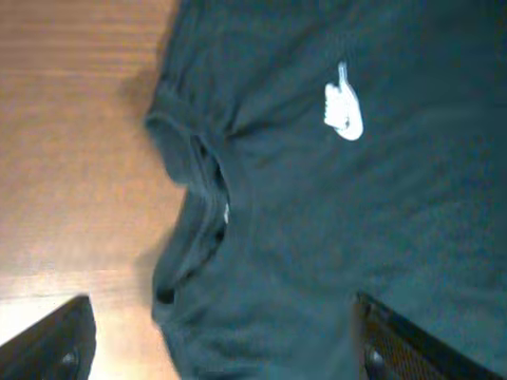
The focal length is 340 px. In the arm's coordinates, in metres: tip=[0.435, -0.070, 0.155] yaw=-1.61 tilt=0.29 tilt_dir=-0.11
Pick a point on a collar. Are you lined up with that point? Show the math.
Collar: pixel (198, 201)
Where the gripper would land: (219, 201)
Gap right in the picture ≈ -0.016 m
Gap up in the picture ≈ -0.001 m
Picture right, in the arm's axes = (cos(yaw), sin(yaw)) = (cos(-1.61), sin(-1.61)) = (-0.039, -0.999)
Picture up, in the arm's axes = (-sin(yaw), cos(yaw)) = (0.999, -0.039)
Move = gap right * picture right + gap up * picture up = -0.016 * (-0.039, -0.999) + (-0.001) * (0.999, -0.039) = (0.000, 0.016) m
New position = tip + move = (0.435, -0.070) + (0.000, 0.016) = (0.435, -0.054) m
Length of the move = sqrt(0.000^2 + 0.016^2) = 0.016 m
Lined up (within 0.02 m)? 0.016 < 0.02, so yes
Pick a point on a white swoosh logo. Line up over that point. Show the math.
White swoosh logo: pixel (343, 102)
Where the gripper would land: (219, 201)
Gap right in the picture ≈ 0.088 m
Gap up in the picture ≈ 0.073 m
Picture right, in the arm's axes = (cos(yaw), sin(yaw)) = (cos(-1.61), sin(-1.61)) = (-0.039, -0.999)
Picture up, in the arm's axes = (-sin(yaw), cos(yaw)) = (0.999, -0.039)
Move = gap right * picture right + gap up * picture up = 0.088 * (-0.039, -0.999) + 0.073 * (0.999, -0.039) = (0.069, -0.091) m
New position = tip + move = (0.435, -0.070) + (0.069, -0.091) = (0.504, -0.161) m
Length of the move = sqrt(0.069^2 + (-0.091)^2) = 0.114 m
Lined up before moving (within 0.02 m)? 0.114 >= 0.02, so no
